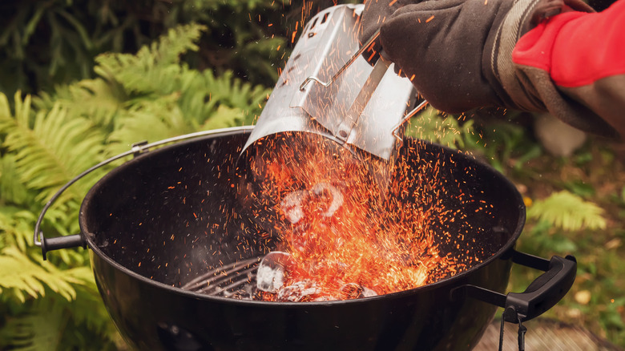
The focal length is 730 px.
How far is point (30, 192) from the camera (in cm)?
114.3
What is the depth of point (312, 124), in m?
0.734
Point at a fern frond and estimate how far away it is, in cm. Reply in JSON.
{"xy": [151, 62], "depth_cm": 134.0}
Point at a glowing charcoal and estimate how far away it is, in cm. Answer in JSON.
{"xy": [272, 272], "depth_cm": 93.0}
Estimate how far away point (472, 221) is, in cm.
88.7
